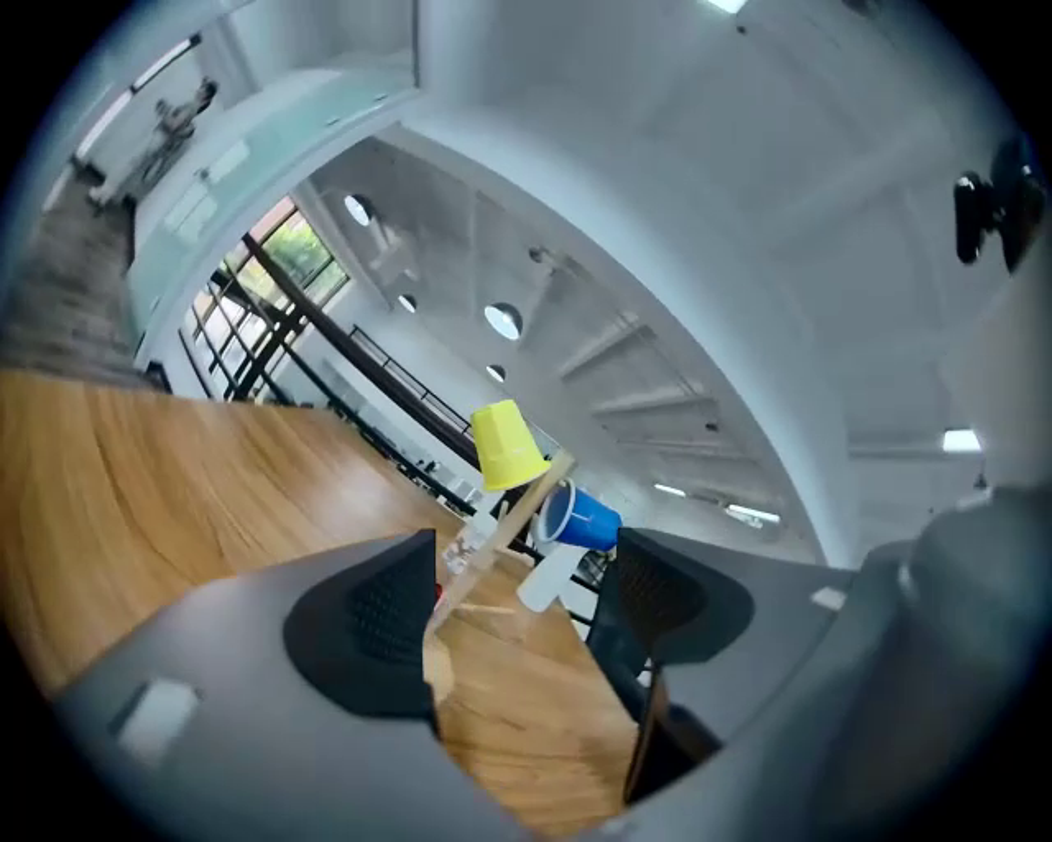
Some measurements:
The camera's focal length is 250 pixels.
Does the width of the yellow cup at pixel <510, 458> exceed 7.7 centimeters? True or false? false
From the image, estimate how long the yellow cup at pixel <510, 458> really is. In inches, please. ~3.0 inches
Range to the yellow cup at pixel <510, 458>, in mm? ~218 millimeters
